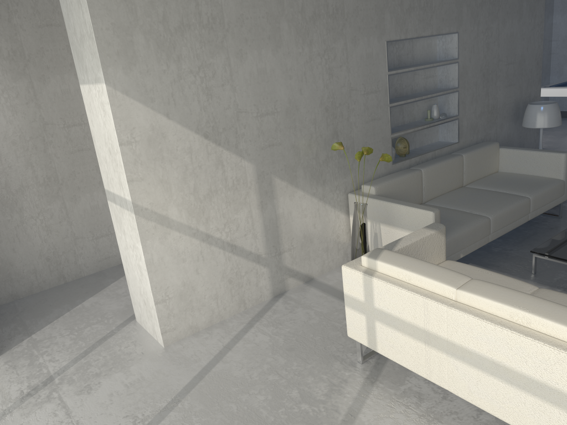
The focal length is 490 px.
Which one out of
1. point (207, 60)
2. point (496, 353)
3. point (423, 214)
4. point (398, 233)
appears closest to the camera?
point (496, 353)

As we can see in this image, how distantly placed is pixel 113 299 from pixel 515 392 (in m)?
2.98

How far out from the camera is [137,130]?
2.77m

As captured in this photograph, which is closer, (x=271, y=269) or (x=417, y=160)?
(x=271, y=269)

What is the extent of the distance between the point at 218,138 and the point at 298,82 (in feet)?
2.39

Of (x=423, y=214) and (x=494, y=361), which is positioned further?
(x=423, y=214)

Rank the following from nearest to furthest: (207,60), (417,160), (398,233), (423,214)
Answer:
(207,60)
(423,214)
(398,233)
(417,160)

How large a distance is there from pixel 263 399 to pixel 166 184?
1.34 metres

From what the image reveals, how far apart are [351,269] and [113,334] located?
1.80 m

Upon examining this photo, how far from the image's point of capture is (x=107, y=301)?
3846 millimetres

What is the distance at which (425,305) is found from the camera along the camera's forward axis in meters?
2.19

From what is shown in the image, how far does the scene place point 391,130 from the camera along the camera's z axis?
4.02 meters

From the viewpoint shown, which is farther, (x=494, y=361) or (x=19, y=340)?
(x=19, y=340)

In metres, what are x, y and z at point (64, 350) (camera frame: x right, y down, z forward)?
(-1.44, 0.91, 3.24)

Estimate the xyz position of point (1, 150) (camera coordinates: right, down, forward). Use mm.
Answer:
(-2192, -480, 3815)

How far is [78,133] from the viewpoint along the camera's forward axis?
4.13 metres

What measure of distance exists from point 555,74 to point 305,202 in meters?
7.15

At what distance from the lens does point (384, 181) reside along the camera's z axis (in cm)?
377

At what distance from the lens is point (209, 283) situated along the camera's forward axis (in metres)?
3.25

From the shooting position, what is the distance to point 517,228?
4274 mm

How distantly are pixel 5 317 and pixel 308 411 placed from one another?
2663 mm

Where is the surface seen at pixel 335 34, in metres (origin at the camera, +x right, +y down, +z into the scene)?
(0.37, -1.27, 3.49)

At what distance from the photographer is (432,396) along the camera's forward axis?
2425 millimetres
